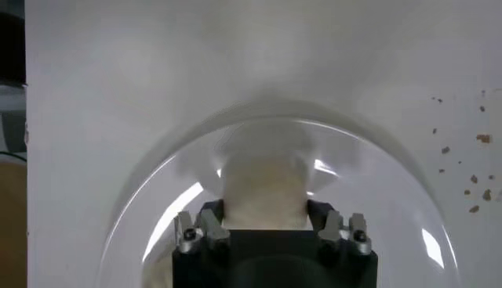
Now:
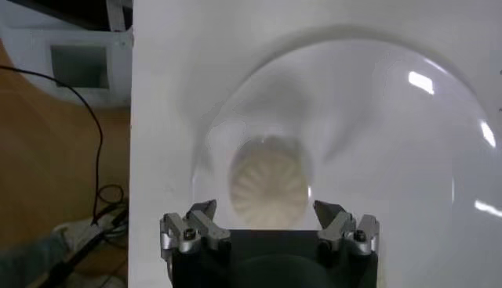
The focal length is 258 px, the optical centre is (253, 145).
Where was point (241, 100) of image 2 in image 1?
[147, 193]
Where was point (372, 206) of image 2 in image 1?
out of view
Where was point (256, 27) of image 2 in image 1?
[164, 107]
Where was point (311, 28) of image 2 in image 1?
[223, 103]
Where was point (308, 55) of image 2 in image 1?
[217, 136]
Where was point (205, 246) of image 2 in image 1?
on the gripper
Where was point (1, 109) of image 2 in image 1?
out of view
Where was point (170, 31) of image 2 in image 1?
[69, 120]
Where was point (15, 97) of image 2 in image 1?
out of view
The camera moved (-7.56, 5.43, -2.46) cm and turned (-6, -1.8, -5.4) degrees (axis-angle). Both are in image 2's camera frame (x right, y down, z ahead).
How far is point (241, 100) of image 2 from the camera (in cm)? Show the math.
In image 1: (147, 193)
Lens distortion: small
With the camera's turn undone = (147, 193) rotated by (6, 1.8, 5.4) degrees = (155, 156)
Parallax in x = 155 - 241 = -86 px
Pixels from centre = 155 - 253 = -98 px
Depth = (focal length * move right - pixels from centre * move ahead) / parallax = (258 * (-7.56) - (-98) * (-2.46)) / (-86) = (-1950.48 - 241.08) / (-86) = -2191.56 / (-86) = 25.5 cm
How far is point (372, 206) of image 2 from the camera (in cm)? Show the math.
In image 1: out of view, so can't triangulate
Depth by eye ≈ 28.0 cm
